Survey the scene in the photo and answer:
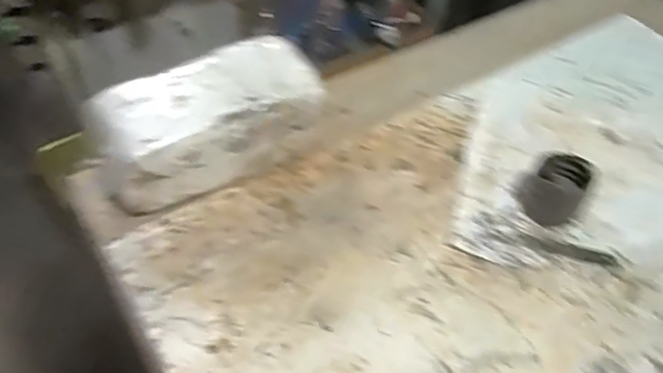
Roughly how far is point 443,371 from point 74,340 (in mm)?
1263

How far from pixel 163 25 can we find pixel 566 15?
3.444 ft

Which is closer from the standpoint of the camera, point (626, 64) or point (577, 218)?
point (577, 218)

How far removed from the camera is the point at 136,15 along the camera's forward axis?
5.216ft

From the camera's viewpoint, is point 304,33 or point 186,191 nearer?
point 186,191

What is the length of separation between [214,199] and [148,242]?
0.089 meters

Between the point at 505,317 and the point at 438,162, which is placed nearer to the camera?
the point at 505,317

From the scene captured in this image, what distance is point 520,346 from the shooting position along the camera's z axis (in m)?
0.607

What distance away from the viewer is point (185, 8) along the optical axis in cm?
166.4

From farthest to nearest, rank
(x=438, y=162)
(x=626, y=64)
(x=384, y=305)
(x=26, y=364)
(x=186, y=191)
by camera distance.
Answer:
(x=26, y=364), (x=626, y=64), (x=438, y=162), (x=186, y=191), (x=384, y=305)

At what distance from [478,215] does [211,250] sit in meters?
0.295

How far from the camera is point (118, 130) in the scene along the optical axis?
0.652 meters

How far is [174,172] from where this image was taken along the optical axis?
662 mm

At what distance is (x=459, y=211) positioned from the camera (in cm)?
72.0

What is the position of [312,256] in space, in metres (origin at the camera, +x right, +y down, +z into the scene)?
(-0.020, 0.073, 0.665)

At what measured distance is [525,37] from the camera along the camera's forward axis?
960mm

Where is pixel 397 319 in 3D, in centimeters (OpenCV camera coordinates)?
(6.4, 12.9, 61.3)

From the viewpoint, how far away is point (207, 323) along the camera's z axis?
1.983 ft

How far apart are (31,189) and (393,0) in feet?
3.680

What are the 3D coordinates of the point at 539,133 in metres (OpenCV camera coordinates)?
(0.250, -0.064, 0.762)

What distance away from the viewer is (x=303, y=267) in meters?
0.659

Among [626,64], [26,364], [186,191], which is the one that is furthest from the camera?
[26,364]
